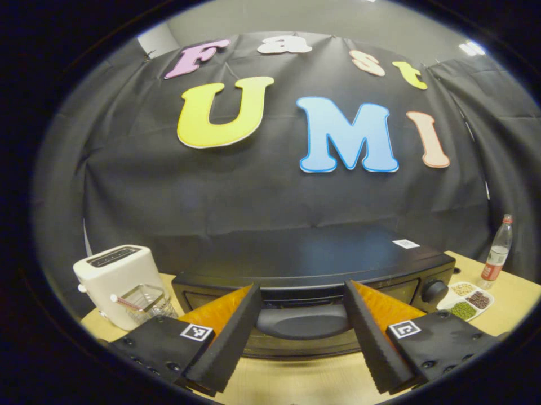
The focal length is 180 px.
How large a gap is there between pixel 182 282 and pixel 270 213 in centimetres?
36.6

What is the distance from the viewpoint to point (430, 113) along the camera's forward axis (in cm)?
51.4

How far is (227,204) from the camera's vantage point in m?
0.51

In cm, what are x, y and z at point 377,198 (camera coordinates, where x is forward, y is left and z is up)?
(50.0, -33.9, 1.7)

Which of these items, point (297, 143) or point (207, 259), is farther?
point (297, 143)

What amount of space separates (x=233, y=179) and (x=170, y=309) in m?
0.42

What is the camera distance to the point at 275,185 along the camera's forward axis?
0.51 metres

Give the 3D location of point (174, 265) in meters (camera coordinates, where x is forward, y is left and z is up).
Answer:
(0.509, 0.329, -0.231)

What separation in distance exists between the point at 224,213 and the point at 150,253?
0.25 meters

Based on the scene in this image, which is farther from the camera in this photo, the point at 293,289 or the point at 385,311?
the point at 293,289

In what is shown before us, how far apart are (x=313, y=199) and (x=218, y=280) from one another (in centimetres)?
39.6

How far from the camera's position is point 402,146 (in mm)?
507

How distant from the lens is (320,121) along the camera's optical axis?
0.52 meters

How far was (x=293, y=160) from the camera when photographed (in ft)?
1.69

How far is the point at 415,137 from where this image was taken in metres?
0.51

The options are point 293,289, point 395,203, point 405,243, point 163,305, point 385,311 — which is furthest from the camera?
point 395,203

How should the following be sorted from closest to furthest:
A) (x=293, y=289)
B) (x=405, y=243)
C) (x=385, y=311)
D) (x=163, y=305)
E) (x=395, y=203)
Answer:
(x=385, y=311)
(x=293, y=289)
(x=405, y=243)
(x=163, y=305)
(x=395, y=203)

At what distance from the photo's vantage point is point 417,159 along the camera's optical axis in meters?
0.50

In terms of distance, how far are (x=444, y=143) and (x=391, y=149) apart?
0.39 m

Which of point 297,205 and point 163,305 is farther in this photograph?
point 297,205

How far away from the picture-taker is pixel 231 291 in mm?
154

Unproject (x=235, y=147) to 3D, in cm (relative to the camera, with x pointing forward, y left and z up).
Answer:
(51.9, 11.1, 19.0)

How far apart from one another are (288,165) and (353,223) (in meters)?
0.28
